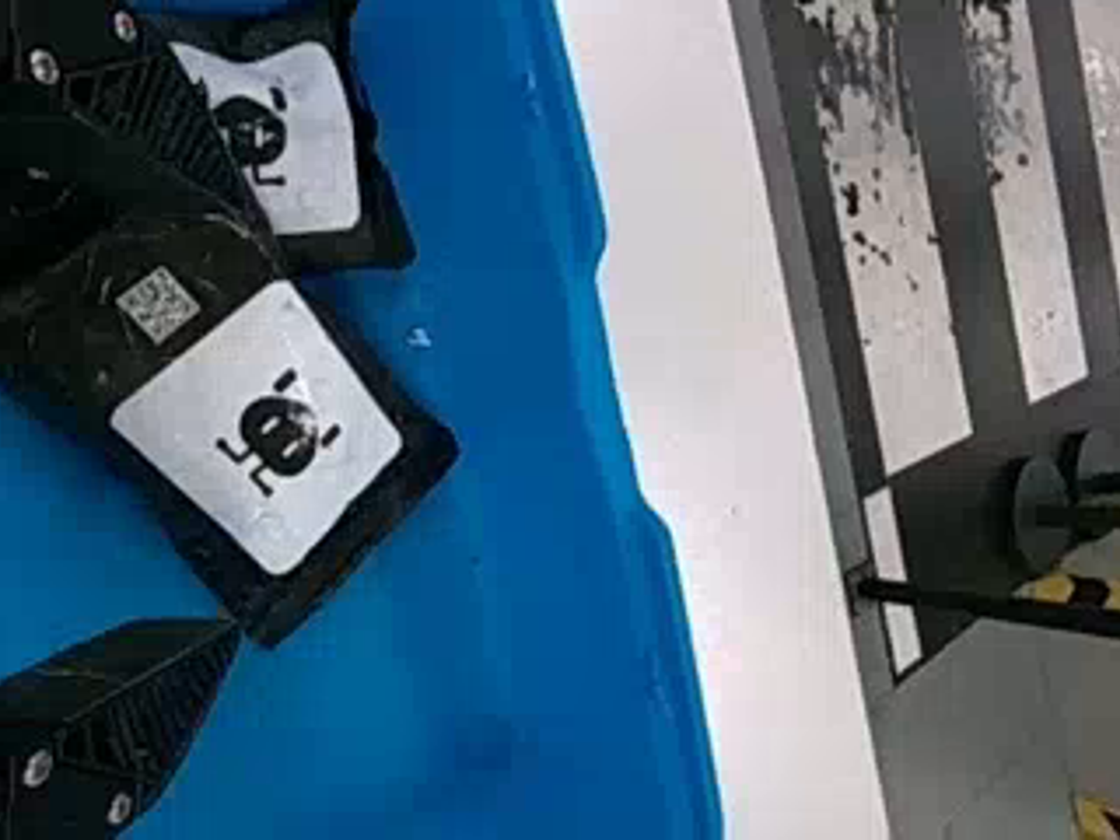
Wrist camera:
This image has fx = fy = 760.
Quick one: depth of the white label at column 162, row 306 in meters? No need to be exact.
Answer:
0.18
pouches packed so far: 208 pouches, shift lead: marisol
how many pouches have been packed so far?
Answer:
208 pouches
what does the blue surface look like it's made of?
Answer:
it looks like smooth, slightly shiny plastic.
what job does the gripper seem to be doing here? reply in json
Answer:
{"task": "picking up or placing a dark pouch", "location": "blue tray or bin"}
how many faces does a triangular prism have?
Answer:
five faces
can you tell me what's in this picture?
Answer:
a gripper's two black ribbed fingers reach over a blue tray or bin holding dark pouches with cartoon character labels, with a white surface and a striped floor off to the right.
